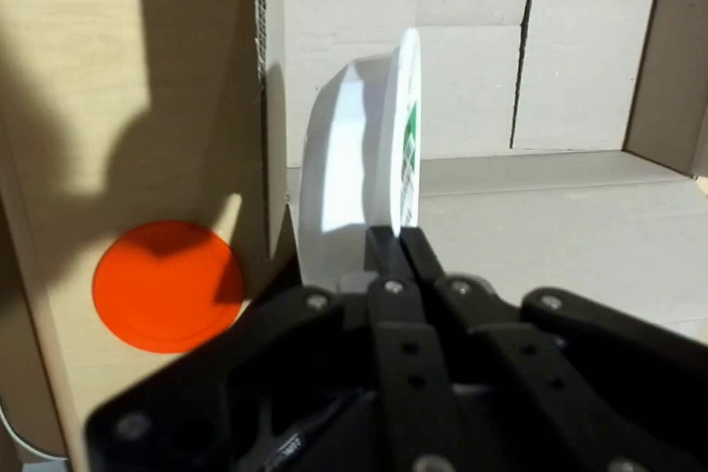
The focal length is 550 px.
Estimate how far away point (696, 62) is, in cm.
50.9
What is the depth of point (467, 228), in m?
0.468
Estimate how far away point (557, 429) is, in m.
0.076
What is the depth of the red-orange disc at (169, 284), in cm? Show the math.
Physical size ≈ 15.6 cm
Edges: (104, 324), (230, 249)
Size in pixels = √((230 − 104)² + (324 − 249)²) = 147 px
Distance = focal length × physical size ÷ size in pixels = 550 × 15.6 ÷ 147 = 58.4 cm
